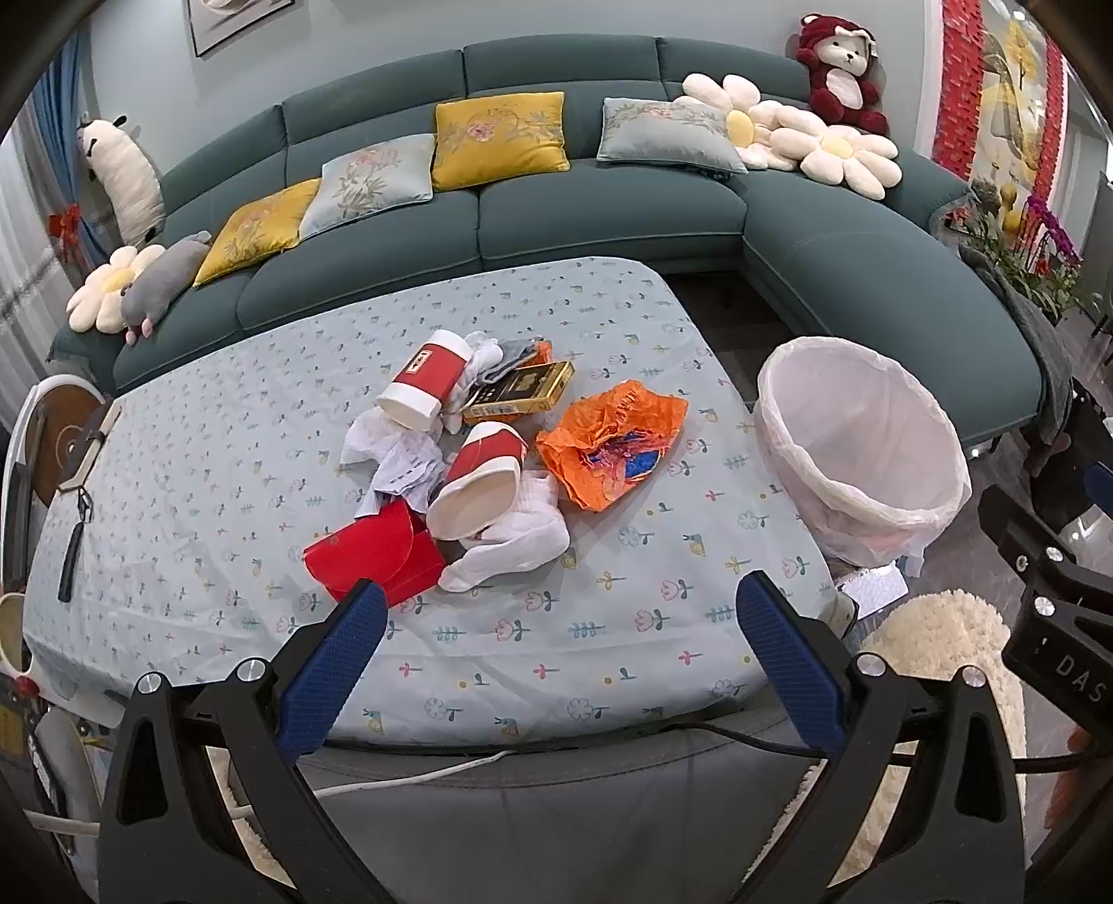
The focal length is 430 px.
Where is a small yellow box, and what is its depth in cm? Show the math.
Pixel: (519, 393)
Opposite edges: (463, 411), (572, 376)
Size in pixels = sqrt((572 - 463)^2 + (411 - 376)^2) = 114 px
Real size ≈ 10.3 cm
Depth = focal length * real size / size in pixels = 430 * 10.3 / 114 = 38.9 cm
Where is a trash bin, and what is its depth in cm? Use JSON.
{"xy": [863, 459], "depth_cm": 46.3}
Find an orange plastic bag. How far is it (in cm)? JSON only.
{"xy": [613, 442], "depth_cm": 36.3}
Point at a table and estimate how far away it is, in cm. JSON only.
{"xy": [209, 446], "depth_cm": 43.0}
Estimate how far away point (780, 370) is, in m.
0.40
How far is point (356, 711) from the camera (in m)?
0.24
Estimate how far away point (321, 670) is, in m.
0.07
